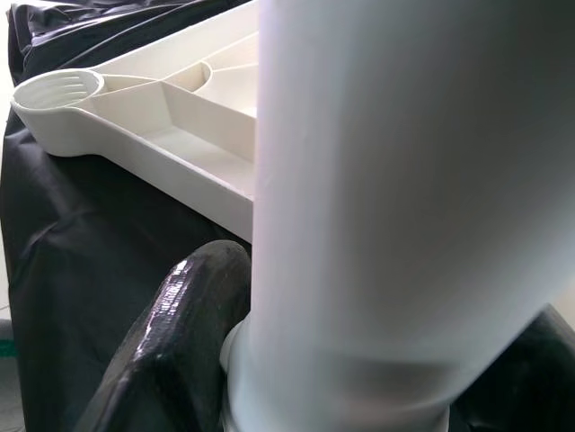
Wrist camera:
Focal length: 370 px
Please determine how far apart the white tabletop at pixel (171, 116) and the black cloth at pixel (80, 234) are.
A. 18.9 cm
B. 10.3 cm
B
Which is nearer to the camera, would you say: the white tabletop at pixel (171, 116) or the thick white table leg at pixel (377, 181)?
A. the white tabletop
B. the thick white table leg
B
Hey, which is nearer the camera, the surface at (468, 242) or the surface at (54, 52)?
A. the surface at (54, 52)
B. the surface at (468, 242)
B
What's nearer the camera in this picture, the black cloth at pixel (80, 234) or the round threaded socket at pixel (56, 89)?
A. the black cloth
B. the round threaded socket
A
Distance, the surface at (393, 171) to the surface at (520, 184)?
1.7 cm
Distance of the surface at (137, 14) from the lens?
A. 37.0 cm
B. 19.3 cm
A
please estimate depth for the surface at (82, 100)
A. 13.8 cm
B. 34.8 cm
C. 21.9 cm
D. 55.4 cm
C
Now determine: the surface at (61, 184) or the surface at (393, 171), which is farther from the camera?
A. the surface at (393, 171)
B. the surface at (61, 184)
B
